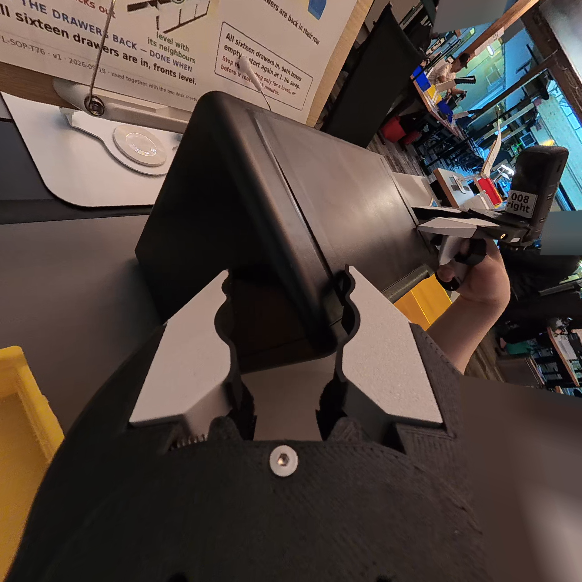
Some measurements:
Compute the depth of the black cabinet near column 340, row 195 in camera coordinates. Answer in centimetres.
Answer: 18.8 centimetres
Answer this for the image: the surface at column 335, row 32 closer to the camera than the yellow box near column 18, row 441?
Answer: No
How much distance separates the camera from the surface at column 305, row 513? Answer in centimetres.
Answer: 4.3 centimetres
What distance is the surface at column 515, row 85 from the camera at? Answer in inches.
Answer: 185.4 inches
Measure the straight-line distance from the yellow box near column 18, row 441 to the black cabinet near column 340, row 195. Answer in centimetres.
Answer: 30.6 centimetres
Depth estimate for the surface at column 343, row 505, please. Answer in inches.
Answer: 1.7 inches
